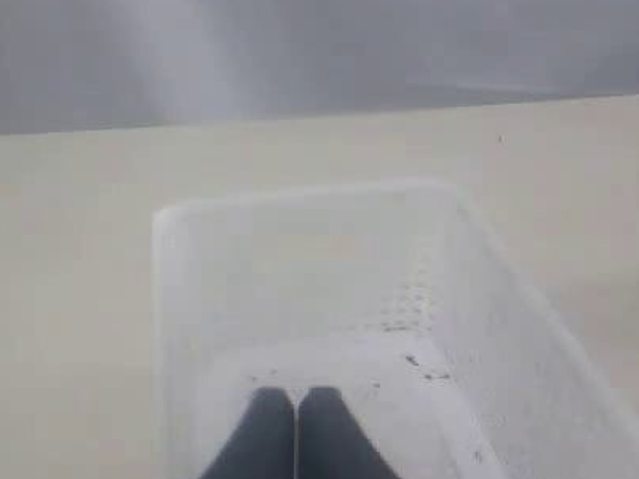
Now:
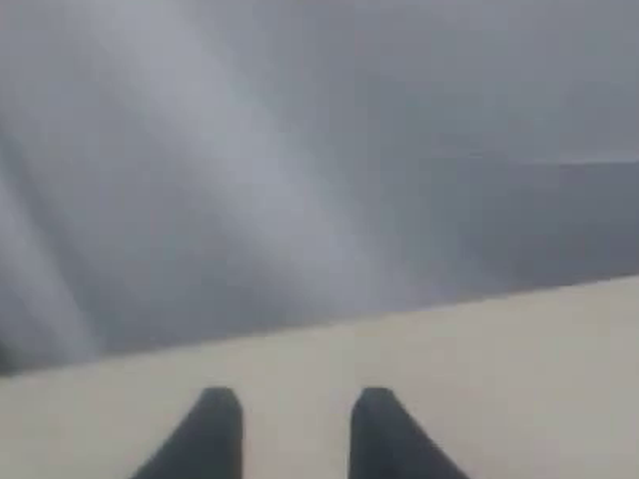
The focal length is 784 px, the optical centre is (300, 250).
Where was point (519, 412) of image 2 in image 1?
[337, 156]
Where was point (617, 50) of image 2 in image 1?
out of view
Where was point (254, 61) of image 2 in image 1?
out of view
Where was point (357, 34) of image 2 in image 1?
out of view
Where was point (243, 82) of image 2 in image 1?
out of view
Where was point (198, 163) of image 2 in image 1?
out of view
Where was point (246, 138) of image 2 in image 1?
out of view
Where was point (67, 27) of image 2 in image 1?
out of view
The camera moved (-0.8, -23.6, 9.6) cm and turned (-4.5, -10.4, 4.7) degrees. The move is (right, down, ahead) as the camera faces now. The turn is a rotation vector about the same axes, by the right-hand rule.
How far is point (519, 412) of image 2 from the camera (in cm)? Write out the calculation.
Match in image 1: (337, 156)
Lens distortion: small
With the camera's turn undone = (337, 156) rotated by (4.5, 10.4, -4.7) degrees = (473, 81)
Shift in y = 81 - 412 = -331 px
Pixels from centre = 81 - 250 = -169 px
Depth = (focal length * move down - pixels from centre * move ahead) / shift = (784 * (-23.6) - (-169) * 9.6) / (-331) = (-18502.4 - (-1622.4)) / (-331) = -16880 / (-331) = 51.0 cm
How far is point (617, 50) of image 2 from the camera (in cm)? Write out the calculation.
Match in image 1: out of view, so can't triangulate
Estimated depth: about 54.4 cm
